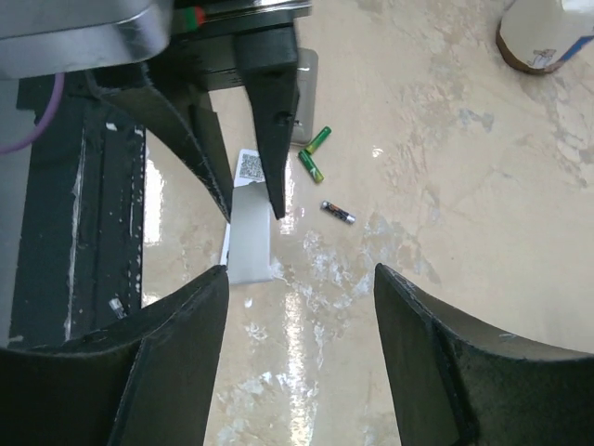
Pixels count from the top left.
> How much distance separates the camera from point 338,163? No need to be exact.
Approx. 18 inches.
> I want to know how far point 344,261 is from point 338,163. No need to be exact.
Approx. 5 inches.
> For this photo, is point 103,94 or point 548,244 closer to the camera?
Point 103,94.
